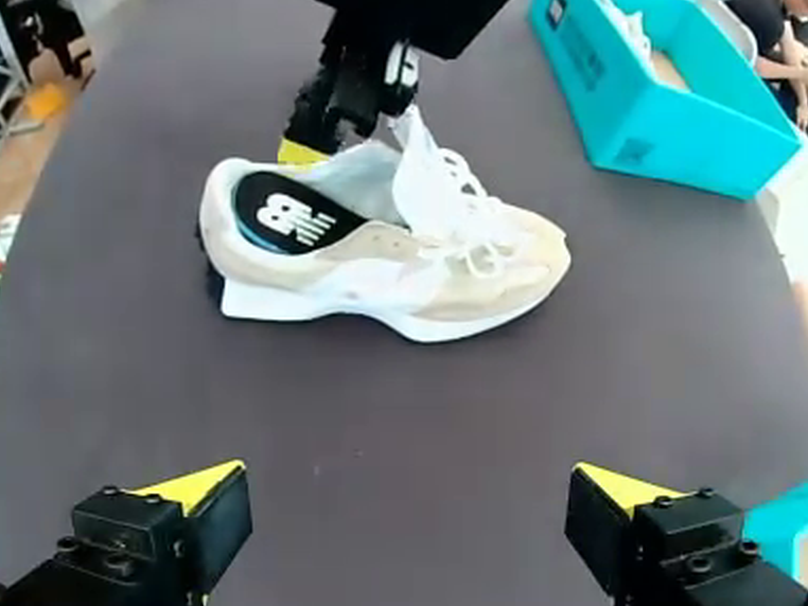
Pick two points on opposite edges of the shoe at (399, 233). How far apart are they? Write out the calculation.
Physical size ≈ 21.3 cm
Edge pixels: (225, 284), (504, 203)
Size in the image = √((504 − 225)² + (284 − 203)²) = 291 px
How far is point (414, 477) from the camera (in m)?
0.311
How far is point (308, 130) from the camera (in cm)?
19.8
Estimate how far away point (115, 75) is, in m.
0.438
